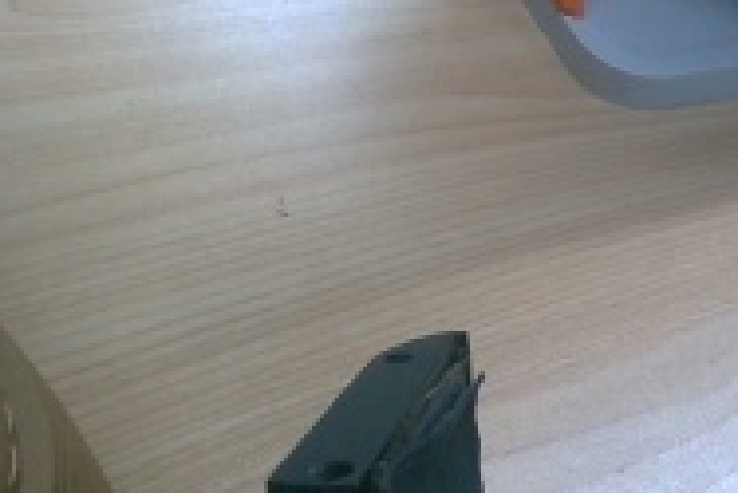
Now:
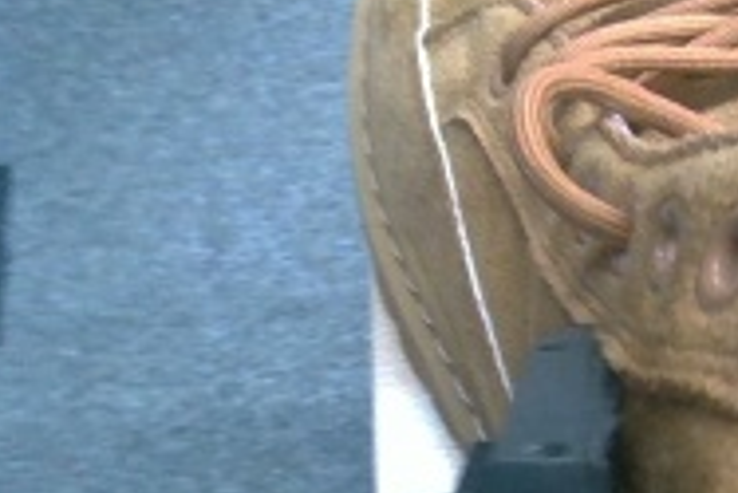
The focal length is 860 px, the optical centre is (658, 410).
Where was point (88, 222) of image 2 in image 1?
out of view
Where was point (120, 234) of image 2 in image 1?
out of view
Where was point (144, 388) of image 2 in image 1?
out of view
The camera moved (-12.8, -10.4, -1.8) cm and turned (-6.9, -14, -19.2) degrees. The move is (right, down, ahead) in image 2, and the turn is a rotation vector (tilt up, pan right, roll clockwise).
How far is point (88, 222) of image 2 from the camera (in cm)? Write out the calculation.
In image 1: out of view, so can't triangulate
Estimated depth ≈ 82.7 cm
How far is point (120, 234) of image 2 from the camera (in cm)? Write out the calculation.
In image 1: out of view, so can't triangulate
Estimated depth ≈ 82.8 cm
